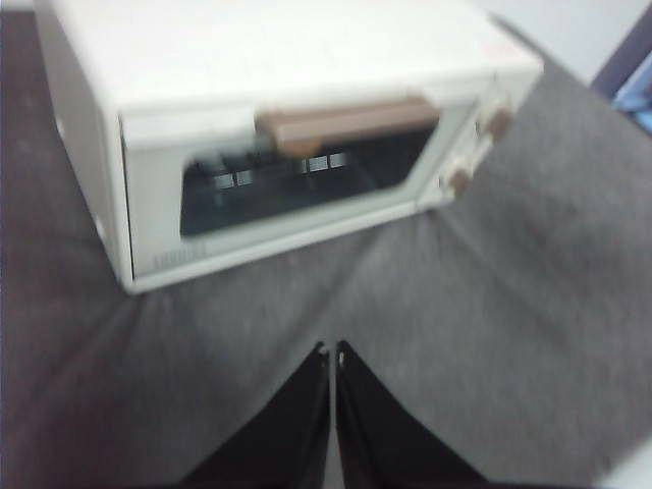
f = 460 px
How far off is the spot at pixel (168,347) from whoever took this picture? A rough figure will do.

~36 cm

For this image, is the spot at pixel (462,115) less than 20 cm away from the camera? (Y/N)

N

For this image, is the camera closer to the spot at pixel (512,319) or not, when compared with the spot at pixel (40,202)? (Y/N)

N

distance from camera to the spot at pixel (550,311)? A rough figure will do.

~51 cm

Estimate the distance between the camera and the spot at pixel (154,132). A rough figure will do.

~25 cm

Tell me the distance from the camera to the spot at pixel (332,285). A rough figure will do.

~45 cm

